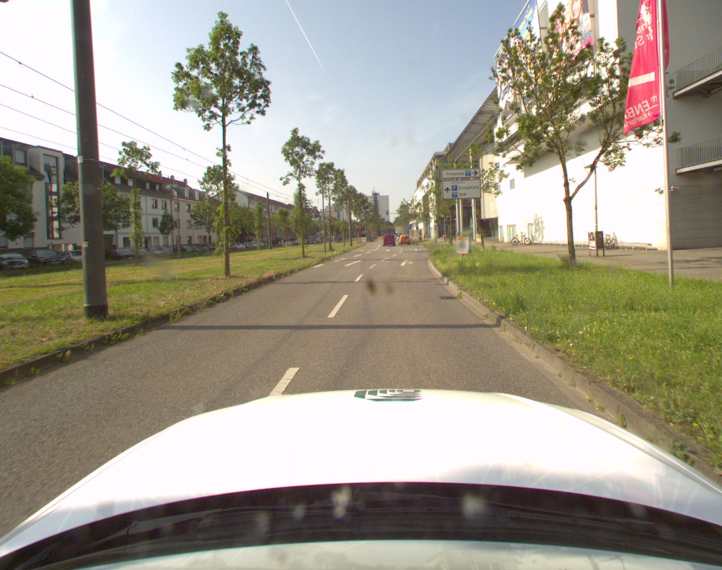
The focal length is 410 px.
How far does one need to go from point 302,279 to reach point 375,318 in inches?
307

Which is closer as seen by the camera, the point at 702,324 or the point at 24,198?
the point at 702,324

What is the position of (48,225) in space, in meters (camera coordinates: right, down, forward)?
(-34.35, -6.69, 46.34)

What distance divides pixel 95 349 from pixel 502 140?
14.8m

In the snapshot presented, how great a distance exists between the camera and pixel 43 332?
6524 mm

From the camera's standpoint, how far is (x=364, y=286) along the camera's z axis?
1262 centimetres

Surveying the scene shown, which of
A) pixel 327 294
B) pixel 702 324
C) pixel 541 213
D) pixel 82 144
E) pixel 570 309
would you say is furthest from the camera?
pixel 541 213

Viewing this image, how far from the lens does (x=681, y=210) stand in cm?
2031

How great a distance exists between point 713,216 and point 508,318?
21606mm

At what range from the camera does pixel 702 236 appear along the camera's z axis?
67.0ft

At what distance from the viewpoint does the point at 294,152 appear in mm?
26332

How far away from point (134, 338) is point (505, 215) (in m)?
48.7

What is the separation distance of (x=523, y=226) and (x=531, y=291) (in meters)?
38.3

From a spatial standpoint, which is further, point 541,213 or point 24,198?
point 541,213

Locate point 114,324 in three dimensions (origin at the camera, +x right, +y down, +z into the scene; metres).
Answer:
(-3.97, 0.60, 6.93)

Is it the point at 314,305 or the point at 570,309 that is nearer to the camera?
the point at 570,309

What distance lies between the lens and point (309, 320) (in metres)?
7.69

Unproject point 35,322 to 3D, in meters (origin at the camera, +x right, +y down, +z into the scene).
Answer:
(-5.48, 0.59, 7.30)

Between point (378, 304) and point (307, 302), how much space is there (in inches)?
73.2

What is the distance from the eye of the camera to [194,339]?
6475 millimetres

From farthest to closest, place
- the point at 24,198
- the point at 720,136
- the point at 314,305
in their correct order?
1. the point at 24,198
2. the point at 720,136
3. the point at 314,305

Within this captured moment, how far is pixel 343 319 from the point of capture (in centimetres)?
771

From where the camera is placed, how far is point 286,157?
25.3 metres
